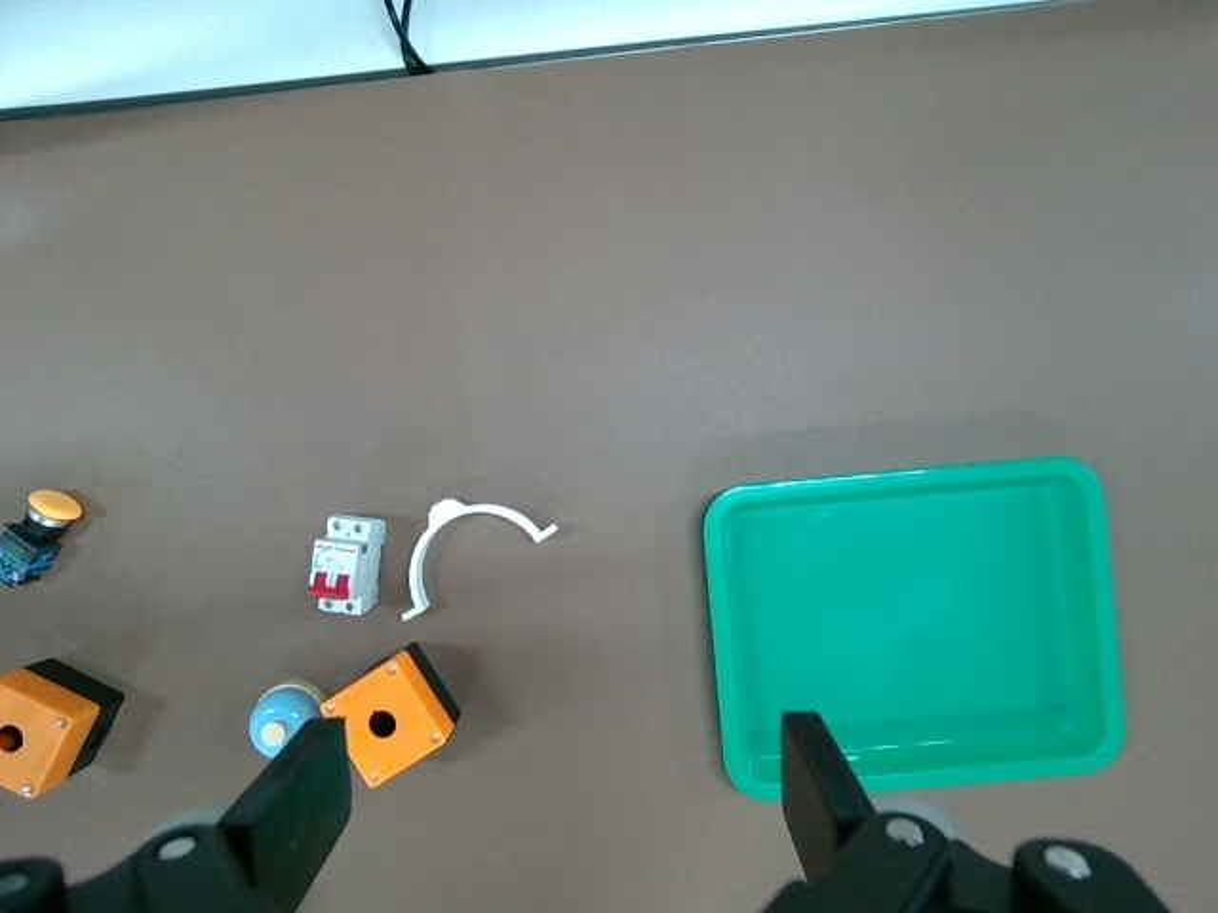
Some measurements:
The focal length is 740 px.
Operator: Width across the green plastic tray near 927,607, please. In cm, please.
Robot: 33.0 cm
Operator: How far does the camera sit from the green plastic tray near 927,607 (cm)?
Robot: 62.5 cm
